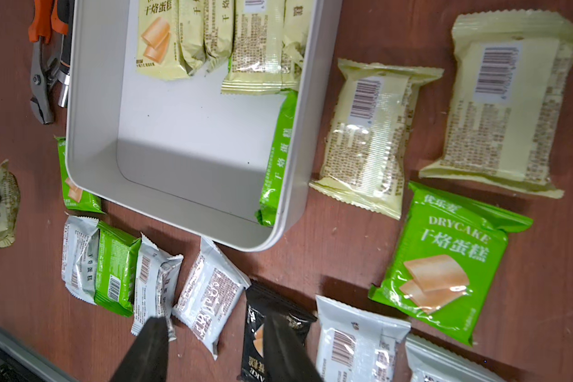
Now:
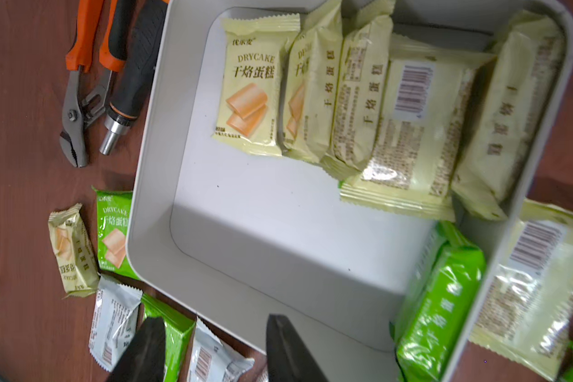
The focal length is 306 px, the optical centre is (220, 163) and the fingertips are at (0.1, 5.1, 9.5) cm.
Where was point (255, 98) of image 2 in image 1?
[161, 29]
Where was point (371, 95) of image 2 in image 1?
out of view
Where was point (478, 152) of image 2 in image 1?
[288, 16]
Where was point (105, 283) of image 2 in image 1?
[70, 219]
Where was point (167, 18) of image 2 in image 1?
out of view
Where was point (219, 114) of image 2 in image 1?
[138, 49]
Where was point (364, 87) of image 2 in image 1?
out of view
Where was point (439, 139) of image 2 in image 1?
[279, 22]
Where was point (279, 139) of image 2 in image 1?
[182, 59]
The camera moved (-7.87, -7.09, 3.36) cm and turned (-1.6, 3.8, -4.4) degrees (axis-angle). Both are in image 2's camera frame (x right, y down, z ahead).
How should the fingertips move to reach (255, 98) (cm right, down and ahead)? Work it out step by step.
Same point in image 1: (161, 29)
Lens distortion: small
Corrected for the turn = (161, 29) rotated by (1.6, -3.8, 4.4) degrees = (150, 12)
Shift in x = 150 − 255 = -105 px
Pixels from centre = 150 − 220 = -70 px
Depth = (focal length × move right − pixels from centre × move ahead) ÷ shift = (306 × (-7.87) − (-70) × 3.36) ÷ (-105) = (-2408.22 − (-235.2)) ÷ (-105) = -2173.02 ÷ (-105) = 20.7 cm
Right of the camera ≈ 2.3 cm
Down from the camera ≈ -4.1 cm
Offset = (right, down, depth) − fingertips = (2.3, -4.1, 20.7) − (0.1, 5.1, 9.5) = (2.2, -9.2, 11.2) cm
Would the fingertips close on that exact spot? no
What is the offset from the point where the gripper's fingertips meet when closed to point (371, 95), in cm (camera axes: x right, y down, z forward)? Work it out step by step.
Same point in image 1: out of view, so can't triangulate
Depth by eye ≈ 15.7 cm
Right of the camera ≈ 7.8 cm
Down from the camera ≈ -3.3 cm
Offset = (right, down, depth) − fingertips = (7.8, -3.3, 15.7) − (0.1, 5.1, 9.5) = (7.7, -8.4, 6.2) cm
Would the fingertips close on that exact spot? no
